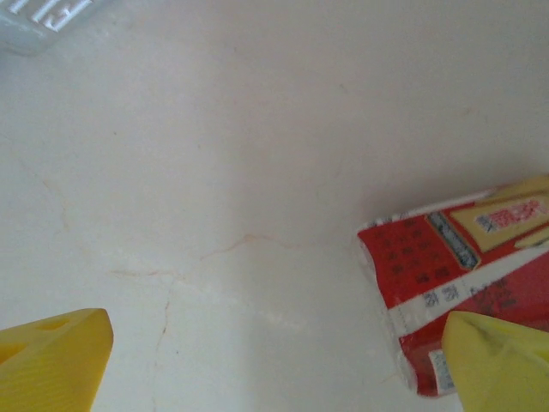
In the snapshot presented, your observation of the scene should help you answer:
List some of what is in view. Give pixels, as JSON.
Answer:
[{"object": "red-and-white carton", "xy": [446, 275]}]

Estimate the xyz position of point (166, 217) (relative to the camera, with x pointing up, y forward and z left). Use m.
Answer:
(-0.006, 0.177, 0.056)

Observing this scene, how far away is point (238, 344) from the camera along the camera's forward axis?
0.182 metres

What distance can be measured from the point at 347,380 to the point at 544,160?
13.8cm

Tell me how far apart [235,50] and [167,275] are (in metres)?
0.120

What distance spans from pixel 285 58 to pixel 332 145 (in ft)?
0.148

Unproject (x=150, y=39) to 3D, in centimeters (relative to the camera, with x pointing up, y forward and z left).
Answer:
(8.1, 16.3, 6.0)

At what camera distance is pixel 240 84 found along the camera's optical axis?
159 mm

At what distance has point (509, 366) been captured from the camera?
0.070m

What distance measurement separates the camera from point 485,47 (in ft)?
0.457

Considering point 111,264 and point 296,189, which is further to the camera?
point 111,264

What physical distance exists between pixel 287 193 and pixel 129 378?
14.6 centimetres

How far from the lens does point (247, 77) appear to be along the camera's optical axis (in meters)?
0.158

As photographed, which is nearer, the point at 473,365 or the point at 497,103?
the point at 473,365

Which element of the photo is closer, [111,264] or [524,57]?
[524,57]

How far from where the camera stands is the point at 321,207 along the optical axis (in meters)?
0.162

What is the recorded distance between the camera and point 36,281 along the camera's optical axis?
0.648 feet

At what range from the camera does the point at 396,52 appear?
0.477 feet
